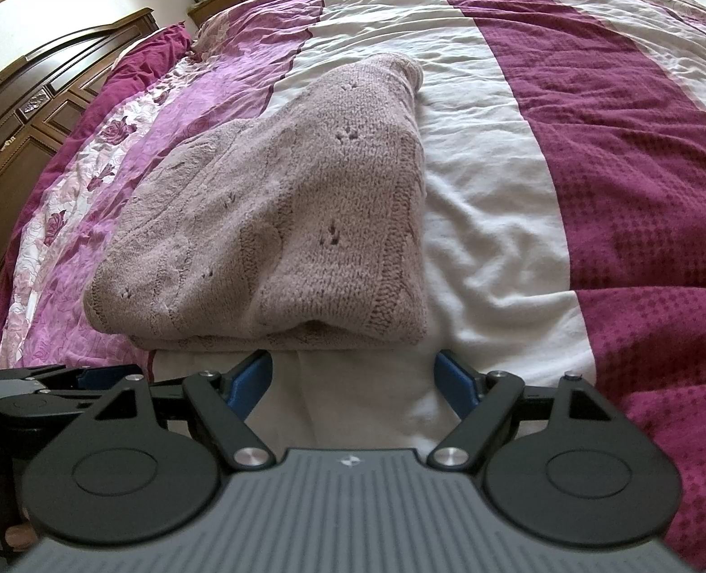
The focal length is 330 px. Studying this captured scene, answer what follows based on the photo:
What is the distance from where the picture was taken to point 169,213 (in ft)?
0.72

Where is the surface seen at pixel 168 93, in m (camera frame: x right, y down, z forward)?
(-0.584, -0.602, 0.814)

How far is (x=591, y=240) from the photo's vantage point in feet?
0.46

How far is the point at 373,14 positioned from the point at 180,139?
1.425 feet

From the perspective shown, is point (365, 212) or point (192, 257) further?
point (192, 257)

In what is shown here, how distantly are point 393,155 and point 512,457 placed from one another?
12.7 centimetres

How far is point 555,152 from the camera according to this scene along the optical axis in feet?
0.55

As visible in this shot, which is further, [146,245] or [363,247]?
[146,245]

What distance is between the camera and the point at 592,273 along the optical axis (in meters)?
0.13

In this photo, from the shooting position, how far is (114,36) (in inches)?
42.33

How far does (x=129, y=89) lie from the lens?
0.79m

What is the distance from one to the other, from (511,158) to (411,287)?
0.12 m

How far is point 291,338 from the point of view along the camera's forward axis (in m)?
0.16

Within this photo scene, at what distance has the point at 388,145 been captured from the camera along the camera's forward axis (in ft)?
0.47

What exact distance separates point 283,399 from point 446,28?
46.4 centimetres

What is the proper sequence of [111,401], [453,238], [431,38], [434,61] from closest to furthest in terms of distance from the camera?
[111,401]
[453,238]
[434,61]
[431,38]

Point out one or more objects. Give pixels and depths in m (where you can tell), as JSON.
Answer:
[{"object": "dark wooden furniture", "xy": [41, 108]}, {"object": "bedspread", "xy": [488, 211], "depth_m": 0.165}]

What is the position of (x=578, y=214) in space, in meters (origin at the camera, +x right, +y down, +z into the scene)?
(0.122, -0.038, 0.149)
